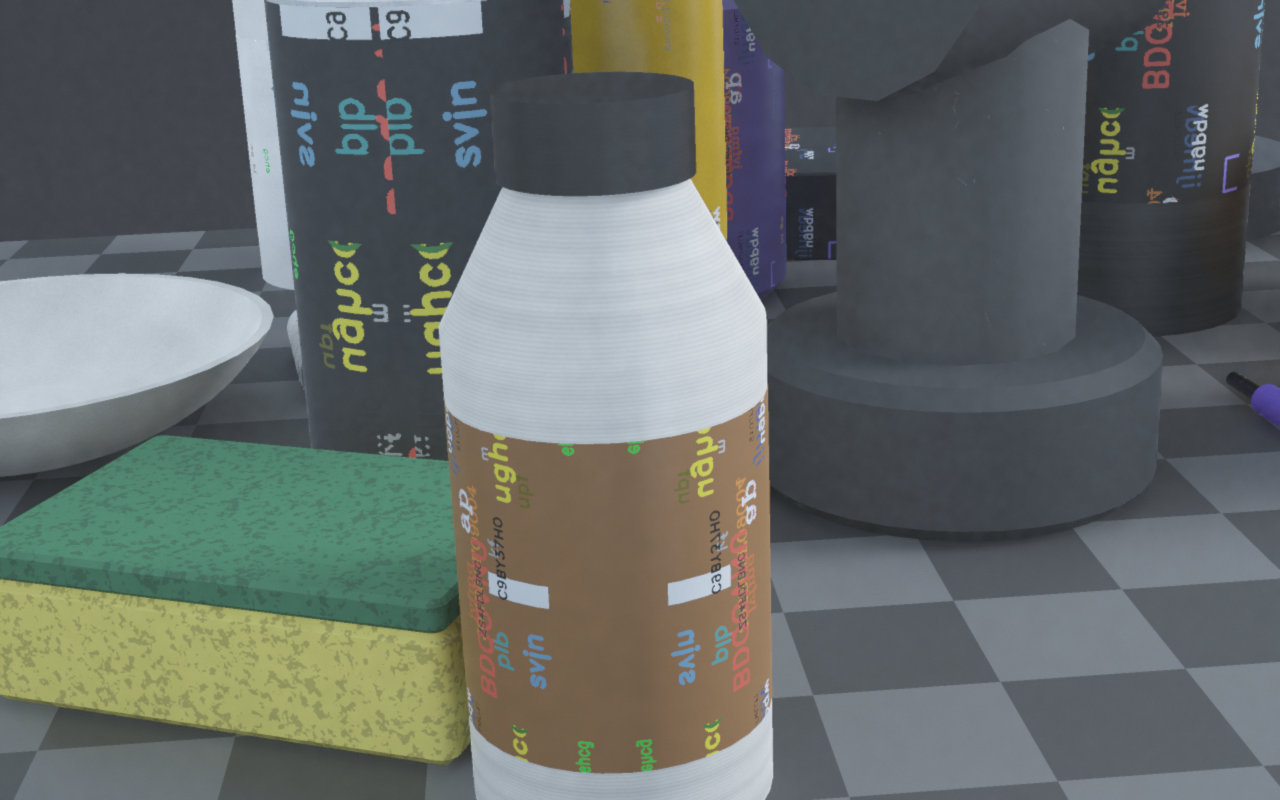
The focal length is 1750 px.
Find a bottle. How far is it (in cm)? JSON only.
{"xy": [609, 460], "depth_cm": 24.8}
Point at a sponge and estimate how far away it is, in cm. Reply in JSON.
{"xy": [245, 597], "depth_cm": 29.7}
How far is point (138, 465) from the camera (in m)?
0.35
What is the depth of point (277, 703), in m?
0.30
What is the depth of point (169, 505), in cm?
33.1
